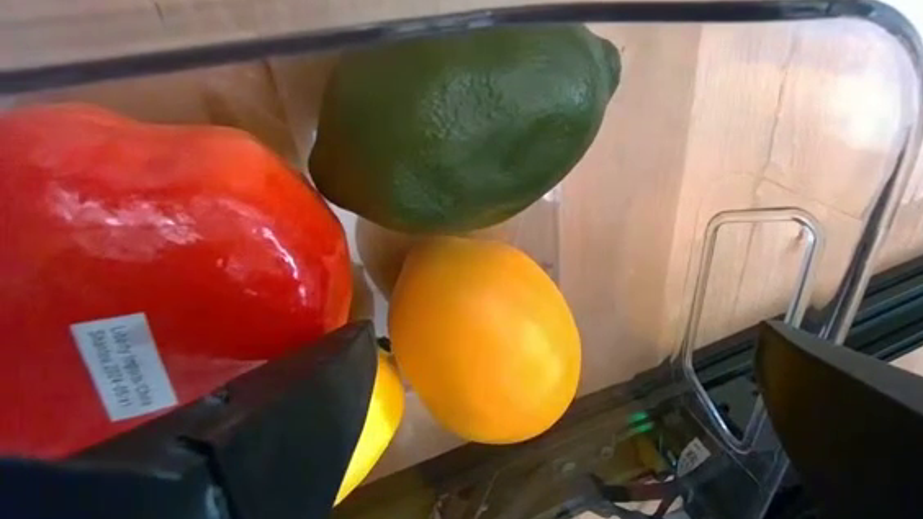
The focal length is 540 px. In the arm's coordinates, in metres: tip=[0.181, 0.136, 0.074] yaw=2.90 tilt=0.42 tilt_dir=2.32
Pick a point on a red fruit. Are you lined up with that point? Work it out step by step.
Red fruit: at (148, 272)
Spot straight below the gripper: (462, 176)
Error right in the picture ≈ -0.071 m
Error up in the picture ≈ 0.026 m, ignoring height (the point only appears below the landing spot because of the viewpoint)
Picture right, in the arm's axes = (cos(yaw), sin(yaw)) = (cos(2.90), sin(2.90)) = (-0.971, 0.239)
Picture up, in the arm's axes = (-sin(yaw), cos(yaw)) = (-0.239, -0.971)
Move = error right × picture right + error up × picture up = -0.071 × (-0.971, 0.239) + 0.026 × (-0.239, -0.971) = (0.063, -0.042) m
Goal = tip + move = (0.181, 0.136) + (0.063, -0.042) = (0.244, 0.094) m
Distance to move = √(0.063² + (-0.042)²) = 0.076 m
Lined up (within 0.02 m)? 0.076 ≥ 0.02, so no
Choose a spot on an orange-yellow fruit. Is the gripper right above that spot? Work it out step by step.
Orange-yellow fruit: at (483, 338)
Spot straight below the gripper: (462, 176)
Error right in the picture ≈ -0.009 m, ignoring height (the point only appears right of the landing spot because of the viewpoint)
Error up in the picture ≈ -0.027 m
Picture right, in the arm's axes = (cos(yaw), sin(yaw)) = (cos(2.90), sin(2.90)) = (-0.971, 0.239)
Picture up, in the arm's axes = (-sin(yaw), cos(yaw)) = (-0.239, -0.971)
Move = error right × picture right + error up × picture up = -0.009 × (-0.971, 0.239) + (-0.027) × (-0.239, -0.971) = (0.015, 0.024) m
Goal = tip + move = (0.181, 0.136) + (0.015, 0.024) = (0.196, 0.160) m
Distance to move = √(0.015² + 0.024²) = 0.028 m
Lined up (within 0.02 m)? 0.028 ≥ 0.02, so no
